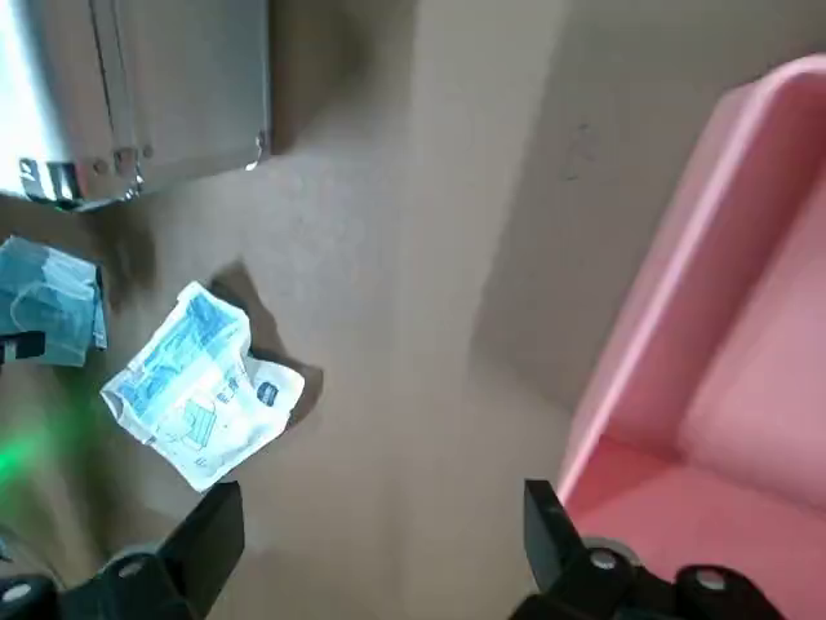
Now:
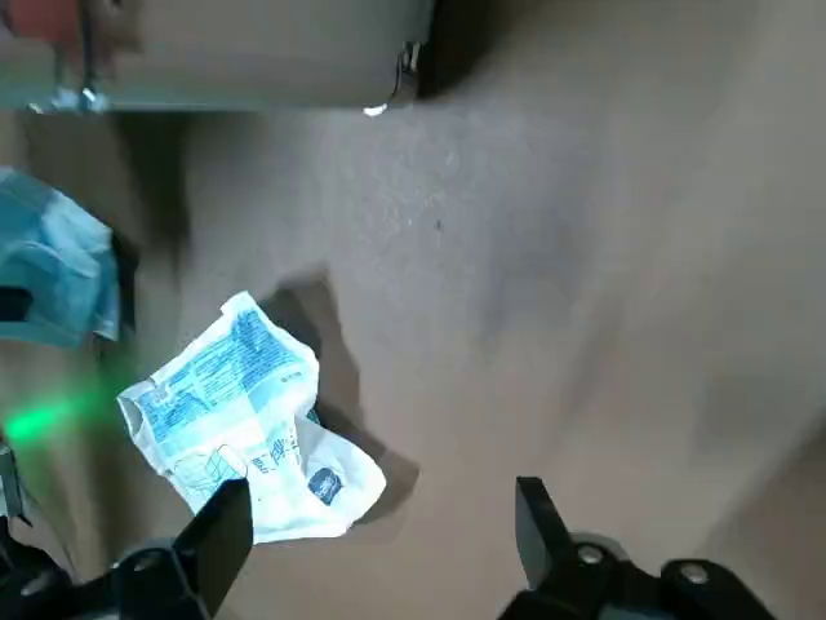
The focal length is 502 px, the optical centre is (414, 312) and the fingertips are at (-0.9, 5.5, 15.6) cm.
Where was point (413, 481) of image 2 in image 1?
[321, 378]
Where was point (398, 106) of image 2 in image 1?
[263, 160]
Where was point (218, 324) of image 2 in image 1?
[176, 310]
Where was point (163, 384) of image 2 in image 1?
[139, 367]
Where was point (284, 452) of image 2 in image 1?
[237, 383]
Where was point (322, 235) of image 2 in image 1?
[234, 239]
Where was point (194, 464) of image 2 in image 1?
[173, 419]
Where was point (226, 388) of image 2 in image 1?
[189, 352]
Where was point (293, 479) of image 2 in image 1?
[247, 399]
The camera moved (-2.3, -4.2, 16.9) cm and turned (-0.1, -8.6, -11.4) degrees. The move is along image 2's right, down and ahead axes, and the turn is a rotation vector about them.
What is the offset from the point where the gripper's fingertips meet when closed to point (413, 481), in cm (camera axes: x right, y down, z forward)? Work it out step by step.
In image 1: (321, 378)
Lens distortion: small
With the camera's turn undone = (321, 378) rotated by (0.1, 8.6, 11.4) degrees = (386, 364)
Shift in y = 364 - 481 = -117 px
Pixels from centre = 364 - 312 = 52 px
Depth = (focal length * move down - pixels from centre * move ahead) / shift = (502 * (-4.2) - 52 * 16.9) / (-117) = (-2108.4 - 878.8) / (-117) = -2987.2 / (-117) = 25.5 cm
Right of the camera = (x - centre x) * depth / focal length = (413 - 414) * 25.5 / 502 = -0.1 cm
Down from the camera = (y - centre y) * depth / focal length = (481 - 312) * 25.5 / 502 = 8.6 cm
Offset = (right, down, depth) - fingertips = (-0.1, 8.6, 25.5) - (-0.9, 5.5, 15.6) = (0.8, 3.1, 9.9) cm
Would the fingertips close on that exact spot? no
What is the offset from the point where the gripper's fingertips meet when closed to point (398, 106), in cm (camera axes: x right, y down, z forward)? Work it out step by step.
In image 1: (263, 160)
Lens distortion: small
With the camera's turn undone = (263, 160) rotated by (0.1, 8.6, 11.4) degrees = (373, 145)
Shift in y = 145 - 106 = 39 px
Pixels from centre = 145 - 312 = -167 px
Depth = (focal length * move down - pixels from centre * move ahead) / shift = (502 * (-4.2) - (-167) * 16.9) / 39 = (-2108.4 - (-2822.3)) / 39 = 713.9 / 39 = 18.3 cm
Right of the camera = (x - centre x) * depth / focal length = (398 - 414) * 18.3 / 502 = -0.6 cm
Down from the camera = (y - centre y) * depth / focal length = (106 - 312) * 18.3 / 502 = -7.5 cm
Offset = (right, down, depth) - fingertips = (-0.6, -7.5, 18.3) - (-0.9, 5.5, 15.6) = (0.3, -13.0, 2.7) cm
Would the fingertips close on that exact spot? no
